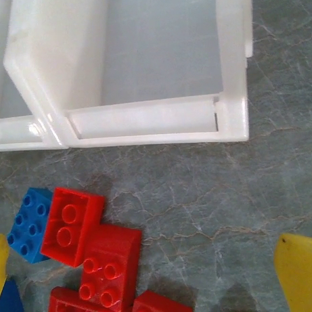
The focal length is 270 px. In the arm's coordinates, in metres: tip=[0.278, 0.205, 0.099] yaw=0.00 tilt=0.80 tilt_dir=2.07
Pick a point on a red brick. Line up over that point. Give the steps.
Red brick: pixel (74, 224)
Going straight down, the gripper lands at: (200, 230)
Offset right in the image ≈ -0.083 m
Offset up in the image ≈ 0.003 m
Image right, in the arm's axes = (cos(yaw), sin(yaw)) = (cos(0.00), sin(0.00)) = (1.000, 0.000)
Image up, in the arm's axes = (-sin(yaw), cos(yaw)) = (0.000, 1.000)
Move = offset right · image right + offset up · image up = -0.083 · (1.000, 0.000) + 0.003 · (0.000, 1.000) = (-0.083, 0.003) m
New position = tip + move = (0.278, 0.205) + (-0.083, 0.003) = (0.195, 0.208) m
Length of the move = √((-0.083)² + 0.003²) = 0.083 m
Already lined up (within 0.02 m)? 0.083 ≥ 0.02, so no
